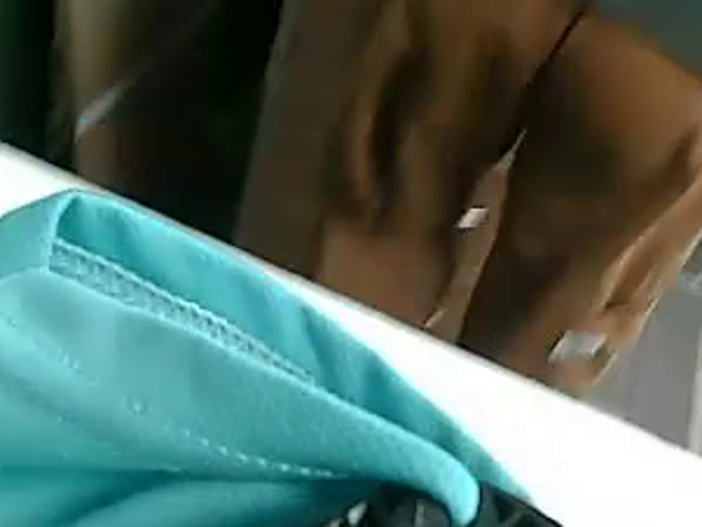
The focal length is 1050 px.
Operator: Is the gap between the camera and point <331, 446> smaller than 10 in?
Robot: yes
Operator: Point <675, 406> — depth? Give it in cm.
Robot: It's roughly 169.7 cm from the lens.
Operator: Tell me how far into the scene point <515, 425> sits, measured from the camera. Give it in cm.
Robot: Its depth is about 51.5 cm.
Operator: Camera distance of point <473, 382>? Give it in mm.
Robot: The depth is 531 mm.
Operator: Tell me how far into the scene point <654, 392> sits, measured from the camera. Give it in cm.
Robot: Estimated at 171.3 cm.
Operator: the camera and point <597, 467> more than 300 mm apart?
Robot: yes
